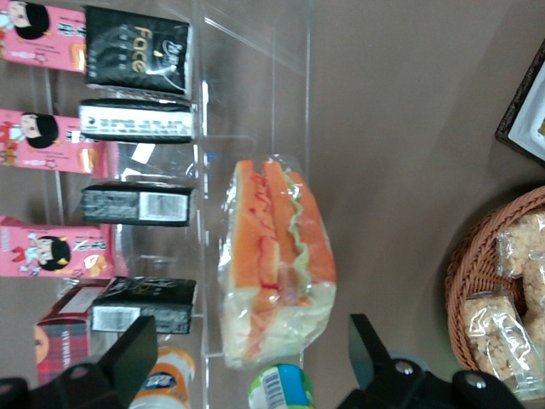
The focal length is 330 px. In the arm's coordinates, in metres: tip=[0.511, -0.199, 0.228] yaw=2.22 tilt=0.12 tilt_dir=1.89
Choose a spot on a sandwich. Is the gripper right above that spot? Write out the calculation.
Sandwich: at (277, 263)
Where the gripper would land: (255, 317)
Gap right in the picture ≈ 0.011 m
Gap up in the picture ≈ 0.027 m
Picture right, in the arm's axes = (cos(yaw), sin(yaw)) = (cos(2.22), sin(2.22)) = (-0.605, 0.797)
Picture up, in the arm's axes = (-sin(yaw), cos(yaw)) = (-0.797, -0.605)
Move = gap right × picture right + gap up × picture up = 0.011 × (-0.605, 0.797) + 0.027 × (-0.797, -0.605) = (-0.028, -0.008) m
Target = tip + move = (0.511, -0.199) + (-0.028, -0.008) = (0.483, -0.207) m
Length of the move = √((-0.028)² + (-0.008)²) = 0.029 m
Lined up (within 0.02 m)? 0.029 ≥ 0.02, so no
